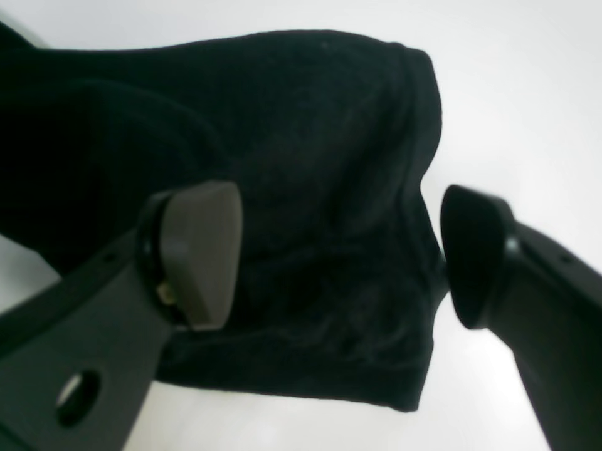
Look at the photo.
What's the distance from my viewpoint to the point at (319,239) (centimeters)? approximately 19 cm
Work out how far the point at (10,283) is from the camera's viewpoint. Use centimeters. approximately 20 cm
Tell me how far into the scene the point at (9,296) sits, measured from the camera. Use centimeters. approximately 20 cm
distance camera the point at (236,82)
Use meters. approximately 0.16 m
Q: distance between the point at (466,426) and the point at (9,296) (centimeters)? approximately 28 cm
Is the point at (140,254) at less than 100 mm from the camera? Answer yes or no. yes
